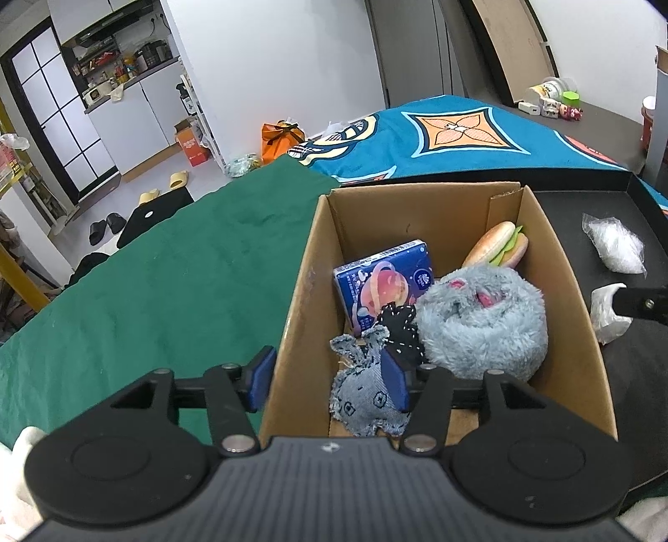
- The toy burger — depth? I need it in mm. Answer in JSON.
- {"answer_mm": 178}
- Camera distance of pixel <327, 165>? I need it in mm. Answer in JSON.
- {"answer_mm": 452}
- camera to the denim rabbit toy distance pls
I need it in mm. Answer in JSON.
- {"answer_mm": 170}
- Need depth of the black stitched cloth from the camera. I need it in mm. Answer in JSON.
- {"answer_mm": 191}
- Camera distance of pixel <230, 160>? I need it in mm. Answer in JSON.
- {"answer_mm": 1388}
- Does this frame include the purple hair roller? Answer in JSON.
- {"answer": false}
